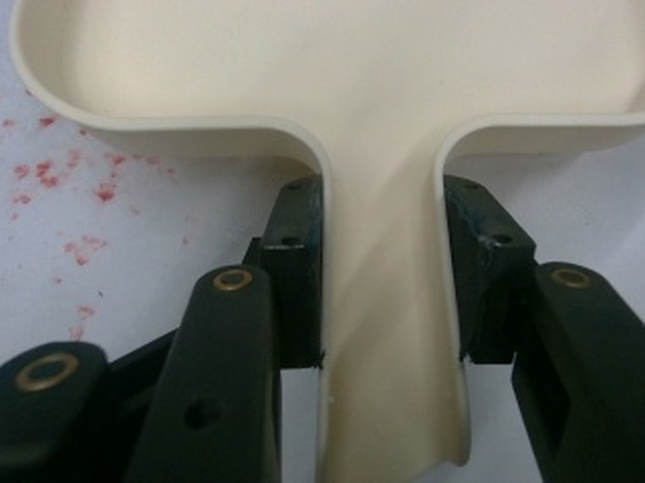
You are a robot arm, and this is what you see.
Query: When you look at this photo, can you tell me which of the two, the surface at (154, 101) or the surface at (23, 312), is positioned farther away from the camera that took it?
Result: The surface at (23, 312)
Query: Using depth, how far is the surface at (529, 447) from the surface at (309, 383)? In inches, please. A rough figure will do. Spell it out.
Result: Three inches
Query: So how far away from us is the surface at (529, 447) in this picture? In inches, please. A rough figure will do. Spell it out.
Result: Five inches
